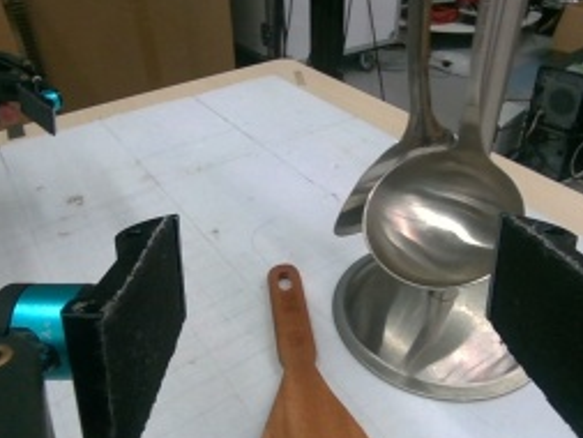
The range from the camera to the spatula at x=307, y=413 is 27.7 cm.
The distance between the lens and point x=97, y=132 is 61.0 cm.
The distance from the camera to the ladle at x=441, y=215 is 24.0 cm.
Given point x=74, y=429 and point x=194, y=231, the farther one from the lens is point x=194, y=231.
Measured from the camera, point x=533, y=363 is 8.6 cm away.
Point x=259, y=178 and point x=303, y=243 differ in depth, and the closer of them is point x=303, y=243.
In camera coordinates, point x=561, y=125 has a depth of 157.2 cm.
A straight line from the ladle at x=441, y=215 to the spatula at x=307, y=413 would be 13.2 cm long.
